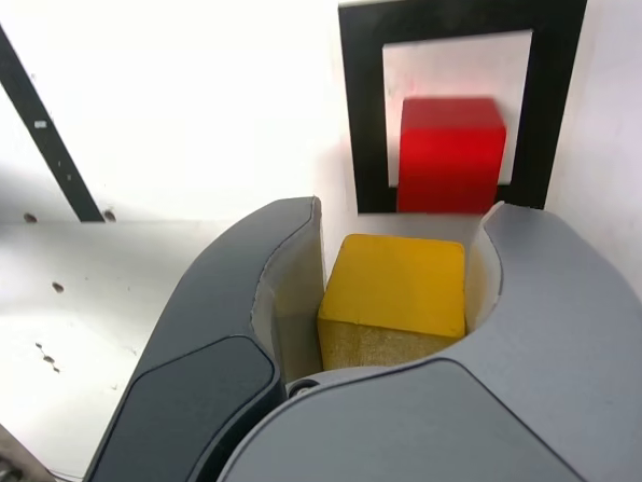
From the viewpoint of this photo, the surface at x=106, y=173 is 25.4 centimetres away.
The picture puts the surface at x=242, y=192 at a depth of 24.5 centimetres.
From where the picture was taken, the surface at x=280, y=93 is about 20.6 centimetres away.
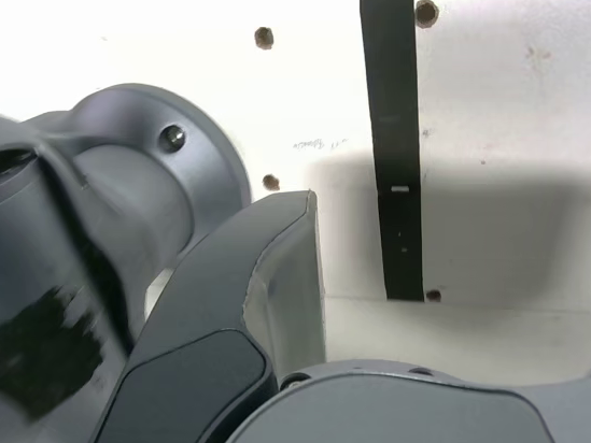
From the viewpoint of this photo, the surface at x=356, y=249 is 21.8 centimetres away.
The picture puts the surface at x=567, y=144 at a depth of 16.2 centimetres.
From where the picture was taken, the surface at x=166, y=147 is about 19.5 centimetres away.
